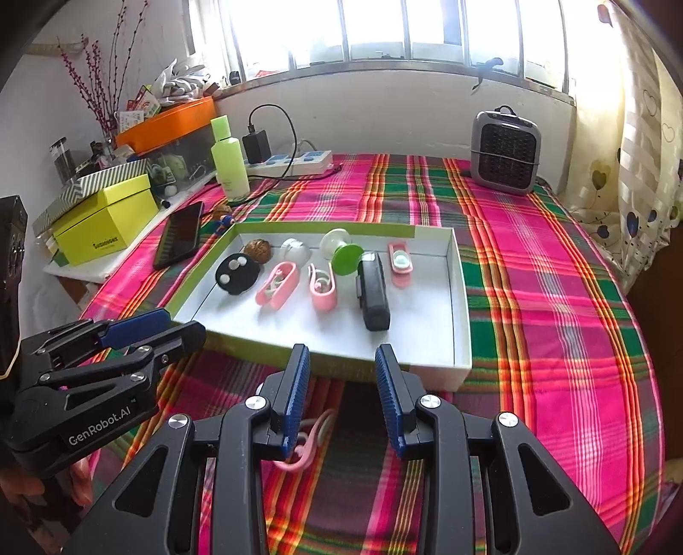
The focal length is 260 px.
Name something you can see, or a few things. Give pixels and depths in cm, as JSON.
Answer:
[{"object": "pink clip", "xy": [307, 444], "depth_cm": 13.3}, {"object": "small heater", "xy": [506, 152], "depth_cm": 30.8}, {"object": "black round toy", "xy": [237, 274], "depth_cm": 24.2}, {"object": "green-white spool", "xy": [342, 252], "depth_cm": 23.1}, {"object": "phone", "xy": [182, 239], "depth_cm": 33.4}, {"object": "green bottle", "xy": [231, 158], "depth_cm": 37.2}]

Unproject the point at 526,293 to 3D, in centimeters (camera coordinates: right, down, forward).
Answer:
(18.2, 0.7, 20.9)

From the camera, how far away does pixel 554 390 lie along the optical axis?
0.453ft

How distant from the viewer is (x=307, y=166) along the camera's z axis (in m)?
0.45

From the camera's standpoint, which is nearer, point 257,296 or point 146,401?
point 146,401

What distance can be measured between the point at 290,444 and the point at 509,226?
348 millimetres

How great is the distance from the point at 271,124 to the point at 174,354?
2.145ft

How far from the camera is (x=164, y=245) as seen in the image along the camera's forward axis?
0.33m

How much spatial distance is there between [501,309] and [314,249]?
199 millimetres

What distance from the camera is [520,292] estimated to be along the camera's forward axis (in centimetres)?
21.1

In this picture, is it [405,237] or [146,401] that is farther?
[405,237]

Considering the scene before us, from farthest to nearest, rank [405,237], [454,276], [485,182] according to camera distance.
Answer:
[485,182]
[405,237]
[454,276]

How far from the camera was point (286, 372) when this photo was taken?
0.322 ft

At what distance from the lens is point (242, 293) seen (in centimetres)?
25.0

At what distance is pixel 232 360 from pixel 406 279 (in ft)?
0.55

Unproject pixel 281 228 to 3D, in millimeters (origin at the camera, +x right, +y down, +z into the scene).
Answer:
(-63, -63, 277)

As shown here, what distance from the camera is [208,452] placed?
6.3 centimetres

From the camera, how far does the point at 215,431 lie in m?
0.07
